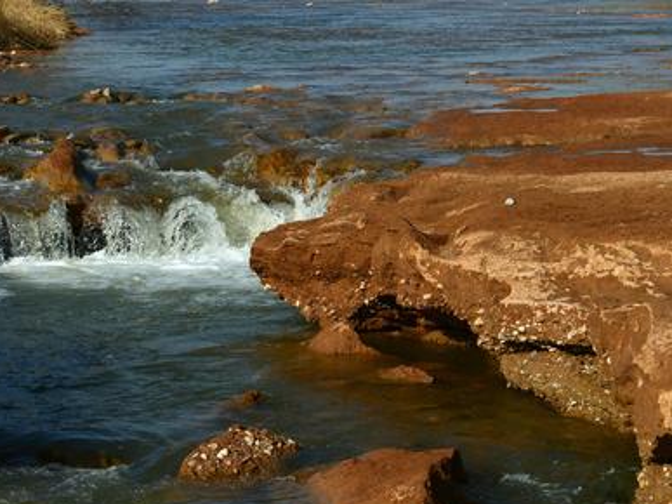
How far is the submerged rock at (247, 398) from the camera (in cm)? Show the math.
Edges: (225, 404), (264, 394)
Physical size ≈ 33.8 cm
Apparent size = √((264 - 225)² + (404 - 394)²) = 40 px
Focal length ≈ 1310 px
Depth = focal length · physical size / apparent size = 1310 · 33.8 / 40 = 1106.9 cm
